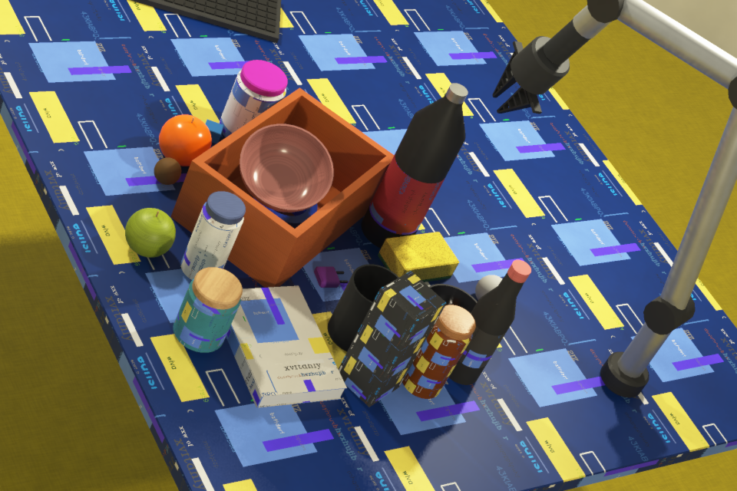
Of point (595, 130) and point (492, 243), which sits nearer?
point (492, 243)

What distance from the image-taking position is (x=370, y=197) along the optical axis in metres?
2.55

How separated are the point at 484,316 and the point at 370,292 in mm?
186

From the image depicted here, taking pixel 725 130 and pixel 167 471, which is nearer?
pixel 725 130

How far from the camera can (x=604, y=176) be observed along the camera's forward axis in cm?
292.0

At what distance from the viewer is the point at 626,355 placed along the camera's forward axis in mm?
2476

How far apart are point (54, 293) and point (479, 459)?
48.35 inches

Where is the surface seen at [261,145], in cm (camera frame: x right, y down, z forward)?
(-16.4, -15.4, 241.8)

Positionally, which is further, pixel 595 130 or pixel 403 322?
pixel 595 130

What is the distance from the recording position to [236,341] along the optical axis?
2259mm

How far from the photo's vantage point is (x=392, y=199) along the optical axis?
8.162 feet

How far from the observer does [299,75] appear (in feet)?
9.20

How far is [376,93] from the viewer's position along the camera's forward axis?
2.85 metres

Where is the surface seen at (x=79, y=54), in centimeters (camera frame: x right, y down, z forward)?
(-48.2, -31.9, 262.7)

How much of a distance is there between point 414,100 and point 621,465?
828 mm

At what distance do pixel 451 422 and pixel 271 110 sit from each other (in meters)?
0.58

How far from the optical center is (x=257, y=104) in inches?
99.94
